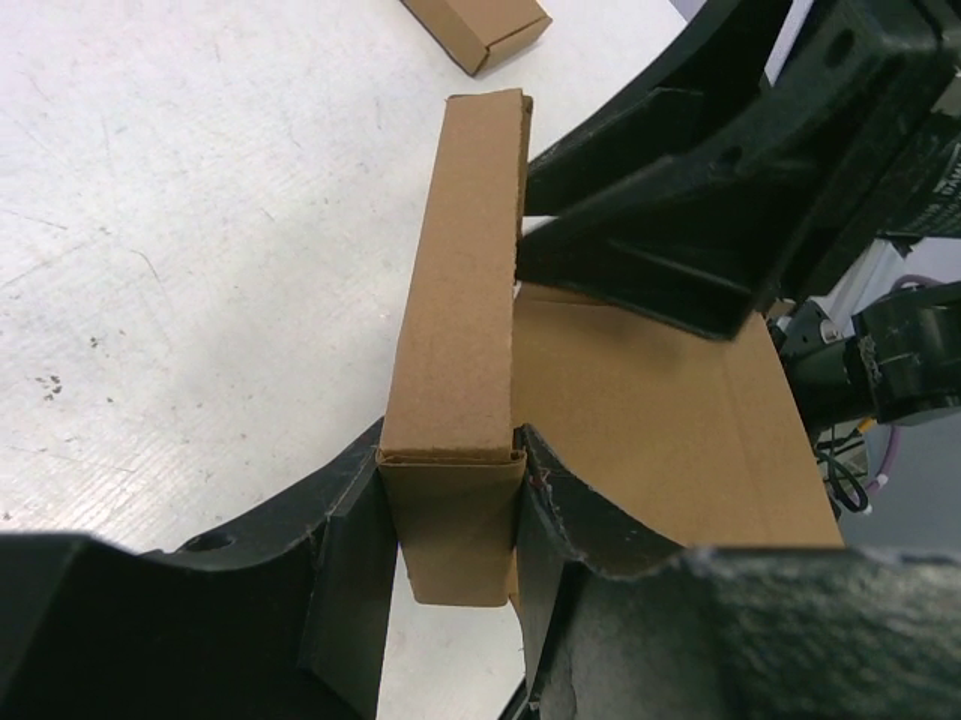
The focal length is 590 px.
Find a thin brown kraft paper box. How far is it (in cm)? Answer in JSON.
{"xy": [452, 468], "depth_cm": 10.4}
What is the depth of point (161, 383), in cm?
27.8
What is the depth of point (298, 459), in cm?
29.6
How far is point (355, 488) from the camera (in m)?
0.10
